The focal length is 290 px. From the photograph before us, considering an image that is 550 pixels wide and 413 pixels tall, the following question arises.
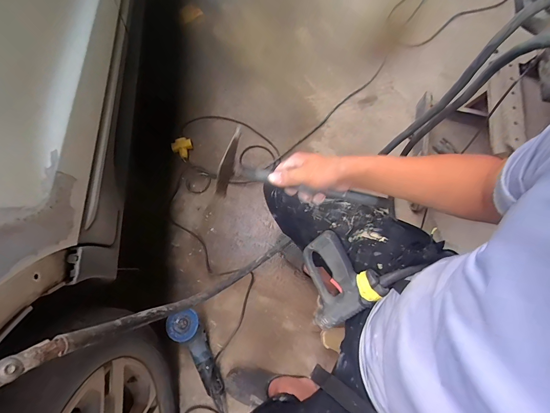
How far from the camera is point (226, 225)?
1098mm

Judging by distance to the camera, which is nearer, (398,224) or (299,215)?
(398,224)

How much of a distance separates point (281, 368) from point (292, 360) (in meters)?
0.041

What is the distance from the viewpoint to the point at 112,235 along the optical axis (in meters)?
0.669

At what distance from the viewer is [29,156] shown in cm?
46.5

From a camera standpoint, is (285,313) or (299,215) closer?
(299,215)

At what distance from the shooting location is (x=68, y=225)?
51.8 centimetres

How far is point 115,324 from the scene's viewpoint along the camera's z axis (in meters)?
0.443

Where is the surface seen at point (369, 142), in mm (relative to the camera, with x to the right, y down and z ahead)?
(388, -260, 1200)

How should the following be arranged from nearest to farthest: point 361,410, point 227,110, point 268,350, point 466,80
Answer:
point 361,410 → point 466,80 → point 268,350 → point 227,110

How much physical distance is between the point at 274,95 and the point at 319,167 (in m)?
0.944

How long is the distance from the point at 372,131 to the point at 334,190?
34.08 inches

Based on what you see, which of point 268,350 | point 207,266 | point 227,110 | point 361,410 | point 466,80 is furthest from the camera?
point 227,110

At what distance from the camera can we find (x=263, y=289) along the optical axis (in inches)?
40.12

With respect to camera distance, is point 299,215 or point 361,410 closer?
point 361,410

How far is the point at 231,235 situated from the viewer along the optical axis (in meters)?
1.090

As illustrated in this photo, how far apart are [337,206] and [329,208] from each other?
0.057ft

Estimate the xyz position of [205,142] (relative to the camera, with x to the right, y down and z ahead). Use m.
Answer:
(-0.300, -0.276, 1.272)

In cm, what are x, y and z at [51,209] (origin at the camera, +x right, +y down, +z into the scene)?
(-36.4, 0.5, 47.8)

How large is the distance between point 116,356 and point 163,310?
0.220m

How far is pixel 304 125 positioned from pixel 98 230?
88.3 cm

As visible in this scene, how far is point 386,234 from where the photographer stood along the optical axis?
0.557m

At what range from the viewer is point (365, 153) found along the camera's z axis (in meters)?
1.249
